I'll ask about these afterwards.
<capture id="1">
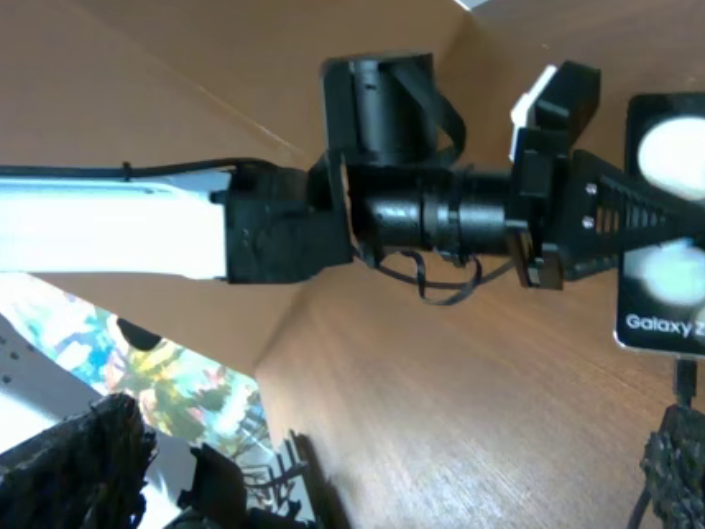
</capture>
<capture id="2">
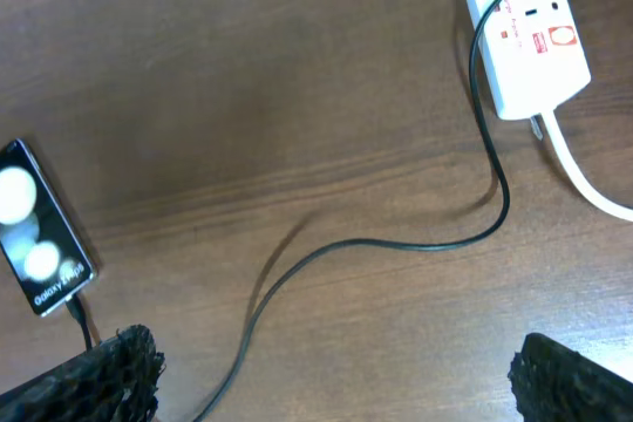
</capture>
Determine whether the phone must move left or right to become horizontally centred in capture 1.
left

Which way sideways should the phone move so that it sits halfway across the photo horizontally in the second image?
right

